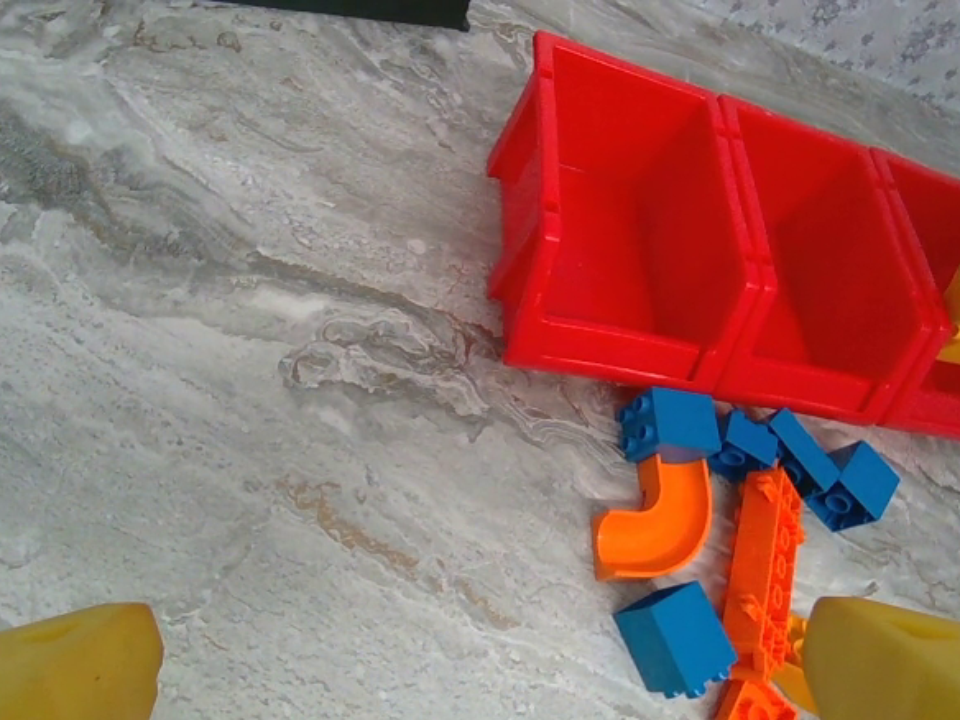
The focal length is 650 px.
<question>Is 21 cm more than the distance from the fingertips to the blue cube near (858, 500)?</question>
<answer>No</answer>
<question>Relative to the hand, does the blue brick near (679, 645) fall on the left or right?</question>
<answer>Right</answer>
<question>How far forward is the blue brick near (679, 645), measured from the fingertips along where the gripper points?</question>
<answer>Around 0.140 m</answer>
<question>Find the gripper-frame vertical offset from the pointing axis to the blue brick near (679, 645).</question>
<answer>Down 0.149 m</answer>
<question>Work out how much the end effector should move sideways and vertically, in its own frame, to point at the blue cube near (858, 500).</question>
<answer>Right 0.211 m and down 0.133 m</answer>
